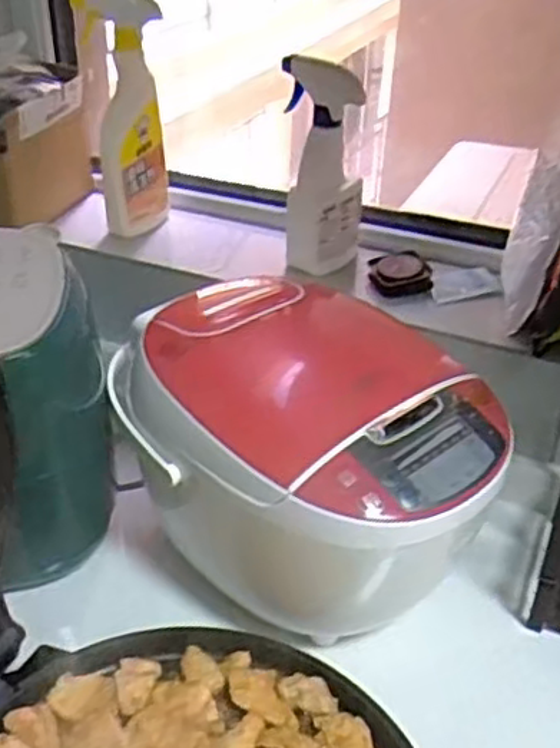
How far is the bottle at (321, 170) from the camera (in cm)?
91.5
